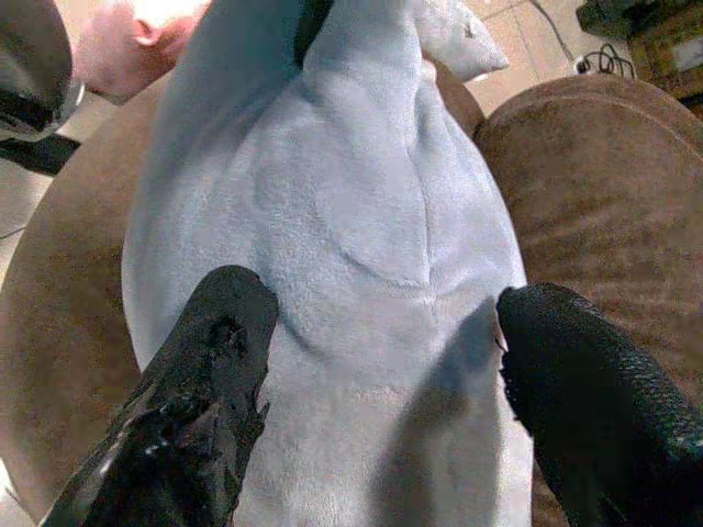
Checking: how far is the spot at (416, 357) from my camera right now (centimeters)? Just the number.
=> 9.8
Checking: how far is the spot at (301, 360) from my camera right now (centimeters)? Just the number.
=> 9.7
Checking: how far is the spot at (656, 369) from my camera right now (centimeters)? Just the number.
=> 6.9
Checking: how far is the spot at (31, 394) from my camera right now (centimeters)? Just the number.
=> 39.1
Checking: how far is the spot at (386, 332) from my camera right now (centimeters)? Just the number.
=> 9.8
